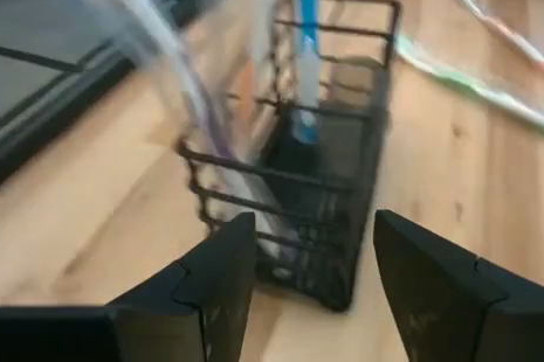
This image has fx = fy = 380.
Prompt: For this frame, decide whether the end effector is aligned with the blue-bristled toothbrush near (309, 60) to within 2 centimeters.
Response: no

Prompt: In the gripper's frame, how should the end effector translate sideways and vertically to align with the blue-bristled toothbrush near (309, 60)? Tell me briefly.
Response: Shift 1 centimeter to the right and 3 centimeters up.

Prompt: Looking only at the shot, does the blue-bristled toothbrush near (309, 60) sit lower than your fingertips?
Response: No.

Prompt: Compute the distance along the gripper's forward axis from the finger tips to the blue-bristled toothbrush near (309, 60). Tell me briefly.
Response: 16 centimeters from the fingertips.

